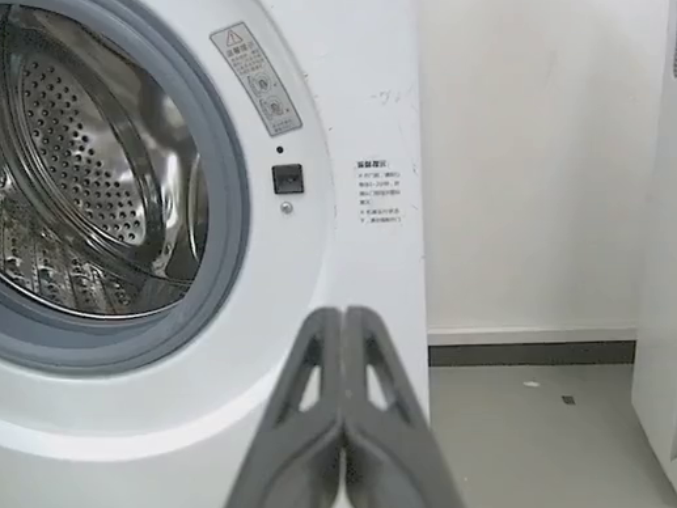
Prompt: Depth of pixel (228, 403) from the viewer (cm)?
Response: 56.0 cm

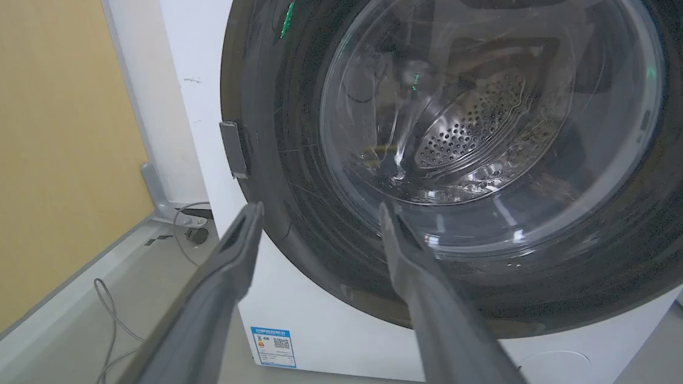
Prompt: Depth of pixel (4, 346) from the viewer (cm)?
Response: 57.5 cm

